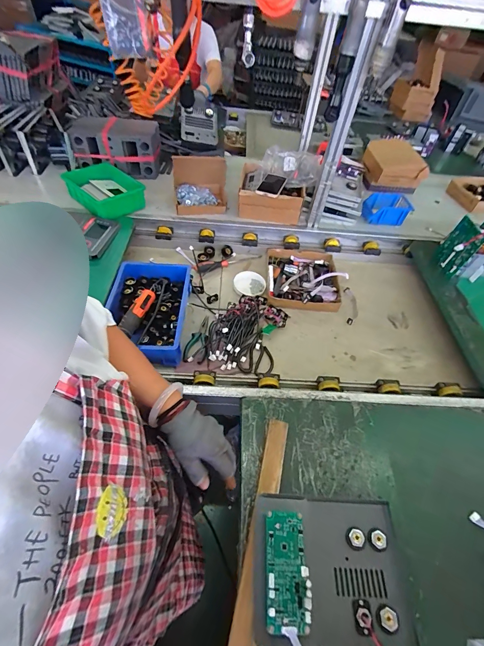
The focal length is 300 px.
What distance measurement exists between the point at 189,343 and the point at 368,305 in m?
0.580

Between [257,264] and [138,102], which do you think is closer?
[257,264]

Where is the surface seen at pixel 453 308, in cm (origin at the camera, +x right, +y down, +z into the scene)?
(59.8, -4.1, 85.0)

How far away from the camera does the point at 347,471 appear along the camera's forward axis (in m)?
0.564

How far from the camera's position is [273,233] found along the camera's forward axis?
1.056 meters

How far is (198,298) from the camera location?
91.1 cm

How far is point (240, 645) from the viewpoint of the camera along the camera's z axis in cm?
39.5

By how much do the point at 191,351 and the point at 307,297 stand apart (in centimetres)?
38.4

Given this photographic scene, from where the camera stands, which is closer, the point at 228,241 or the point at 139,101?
the point at 228,241

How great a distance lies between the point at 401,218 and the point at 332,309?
1.608 feet

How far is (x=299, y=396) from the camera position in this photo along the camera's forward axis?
0.655 metres

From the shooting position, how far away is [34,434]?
0.209 meters

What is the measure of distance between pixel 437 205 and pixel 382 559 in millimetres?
1319

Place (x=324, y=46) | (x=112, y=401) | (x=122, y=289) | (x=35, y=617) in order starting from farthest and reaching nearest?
1. (x=324, y=46)
2. (x=122, y=289)
3. (x=112, y=401)
4. (x=35, y=617)

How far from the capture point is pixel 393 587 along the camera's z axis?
0.454 meters

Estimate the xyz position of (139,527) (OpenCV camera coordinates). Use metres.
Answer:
(-0.090, 0.178, 0.262)

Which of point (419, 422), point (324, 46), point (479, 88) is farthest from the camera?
point (479, 88)

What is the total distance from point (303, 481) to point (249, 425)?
13.9 cm

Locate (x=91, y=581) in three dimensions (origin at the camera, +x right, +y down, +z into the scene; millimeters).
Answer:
(-106, 181, 210)

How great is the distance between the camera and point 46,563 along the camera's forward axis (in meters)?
0.197

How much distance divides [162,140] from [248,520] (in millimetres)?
1384

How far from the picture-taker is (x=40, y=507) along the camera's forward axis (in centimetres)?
20.3

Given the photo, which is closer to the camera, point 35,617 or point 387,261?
point 35,617
